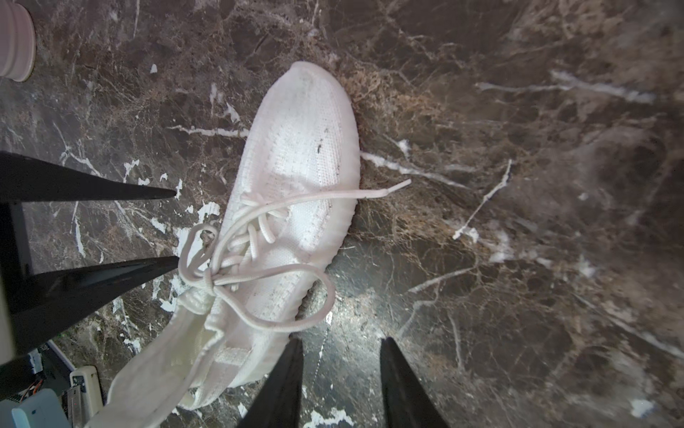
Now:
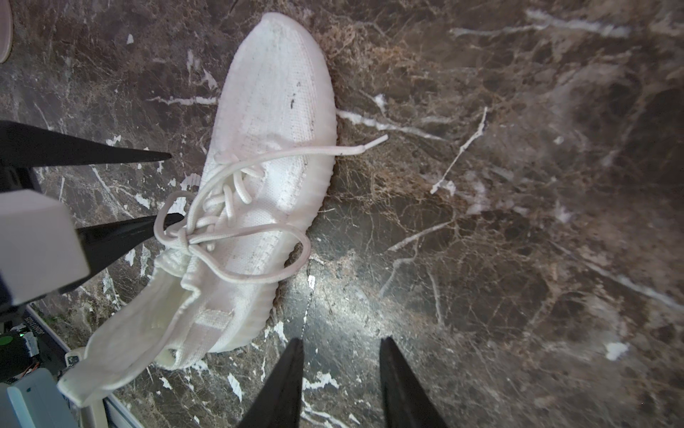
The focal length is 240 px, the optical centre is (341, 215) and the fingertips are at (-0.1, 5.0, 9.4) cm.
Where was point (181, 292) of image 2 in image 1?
[200, 329]
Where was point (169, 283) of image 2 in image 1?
[189, 320]
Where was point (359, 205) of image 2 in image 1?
[380, 245]
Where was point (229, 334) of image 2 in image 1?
[246, 369]
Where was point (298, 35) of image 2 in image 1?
[327, 84]
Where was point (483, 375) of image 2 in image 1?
[503, 422]
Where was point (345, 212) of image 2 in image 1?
[365, 251]
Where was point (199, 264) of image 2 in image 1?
[223, 306]
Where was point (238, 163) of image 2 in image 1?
[265, 206]
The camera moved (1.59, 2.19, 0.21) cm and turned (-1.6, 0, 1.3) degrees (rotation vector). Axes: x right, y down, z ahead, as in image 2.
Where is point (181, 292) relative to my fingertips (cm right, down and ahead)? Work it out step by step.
Match in image 1: (200, 329)
Lens distortion: small, but non-square pixels can throw off triangulation
Depth ~ 16.6 cm
Right of the camera ~ -11.1 cm
Down from the camera ~ 5.0 cm
Offset = (right, down, depth) - fingertips = (-11.1, 5.0, 16.6) - (-0.1, 5.0, 9.4) = (-11.0, 0.0, 7.2) cm
Between the fingers? no
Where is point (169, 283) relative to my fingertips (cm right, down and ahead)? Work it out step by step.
Match in image 1: (189, 320)
Lens distortion: small
With the camera's turn undone = (189, 320) rotated by (1.6, 0, -1.3) degrees = (193, 315)
Shift in y = 315 - 283 = 32 px
Pixels from centre = 315 - 215 = 100 px
Depth = (focal length * move down - pixels from centre * move ahead) / shift = (240 * 2.19 - 100 * 0.21) / 32 = (525.6 - 21) / 32 = 504.6 / 32 = 15.8 cm
Right of the camera ~ -11.4 cm
Down from the camera ~ 4.2 cm
Offset = (right, down, depth) - fingertips = (-11.4, 4.2, 15.8) - (-0.1, 5.0, 9.4) = (-11.3, -0.8, 6.4) cm
Between the fingers? no
